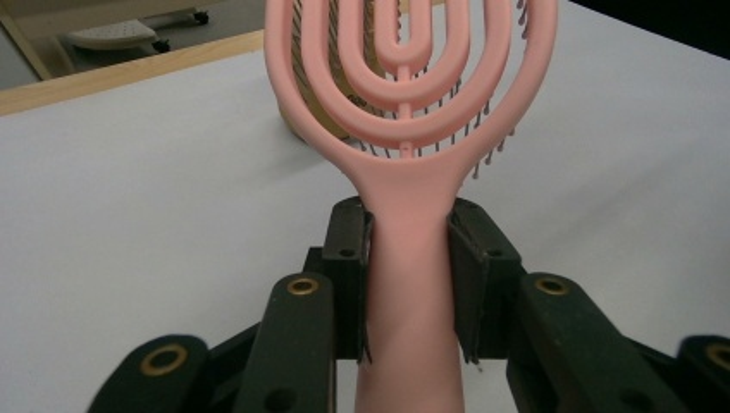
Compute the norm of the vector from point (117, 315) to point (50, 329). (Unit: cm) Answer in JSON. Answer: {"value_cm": 3}
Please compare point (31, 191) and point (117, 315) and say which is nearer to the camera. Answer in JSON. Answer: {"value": "point (117, 315)"}
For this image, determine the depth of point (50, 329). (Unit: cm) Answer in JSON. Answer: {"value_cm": 18}
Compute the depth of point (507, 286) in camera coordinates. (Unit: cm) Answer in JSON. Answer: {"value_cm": 7}
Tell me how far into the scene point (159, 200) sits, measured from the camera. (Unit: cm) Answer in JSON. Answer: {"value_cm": 24}
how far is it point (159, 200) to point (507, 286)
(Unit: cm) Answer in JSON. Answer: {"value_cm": 24}
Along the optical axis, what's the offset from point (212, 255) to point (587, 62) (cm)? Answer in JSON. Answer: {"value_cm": 15}
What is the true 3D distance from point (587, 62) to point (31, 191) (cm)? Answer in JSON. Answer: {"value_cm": 48}
